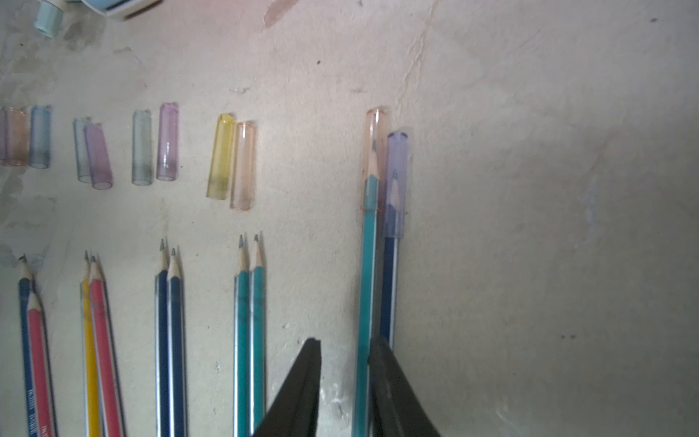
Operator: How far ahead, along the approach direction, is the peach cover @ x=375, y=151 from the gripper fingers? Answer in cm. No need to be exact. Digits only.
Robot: 7
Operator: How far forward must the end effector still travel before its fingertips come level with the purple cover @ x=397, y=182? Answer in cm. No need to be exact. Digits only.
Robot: 5
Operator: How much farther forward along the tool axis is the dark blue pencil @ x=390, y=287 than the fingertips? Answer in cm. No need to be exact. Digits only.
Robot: 3
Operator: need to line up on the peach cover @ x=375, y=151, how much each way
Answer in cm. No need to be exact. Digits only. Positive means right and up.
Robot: [1, 6]
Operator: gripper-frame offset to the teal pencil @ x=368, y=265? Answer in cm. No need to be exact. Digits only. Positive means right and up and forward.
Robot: [1, 2, 3]
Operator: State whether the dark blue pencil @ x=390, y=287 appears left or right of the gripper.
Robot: right
